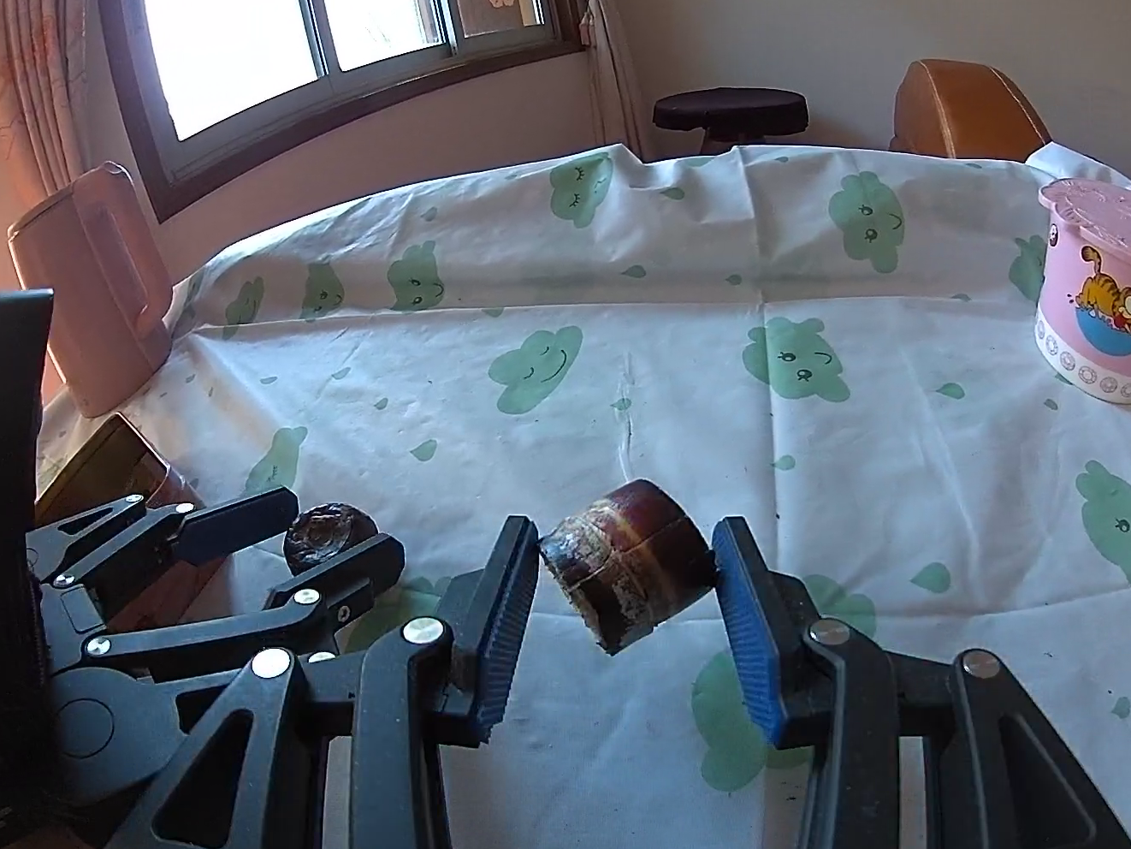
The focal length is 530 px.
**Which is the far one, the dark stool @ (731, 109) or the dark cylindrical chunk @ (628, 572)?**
I think the dark stool.

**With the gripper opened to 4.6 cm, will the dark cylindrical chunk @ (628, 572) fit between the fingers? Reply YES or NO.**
YES

